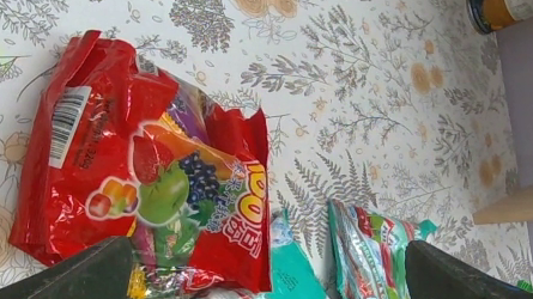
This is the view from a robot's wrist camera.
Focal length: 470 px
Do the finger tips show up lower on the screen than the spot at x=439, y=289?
no

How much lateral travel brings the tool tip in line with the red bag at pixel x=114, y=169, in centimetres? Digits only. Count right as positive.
-8.3

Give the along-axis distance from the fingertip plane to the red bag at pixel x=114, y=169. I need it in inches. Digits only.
3.5

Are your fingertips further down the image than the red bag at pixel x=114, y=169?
yes

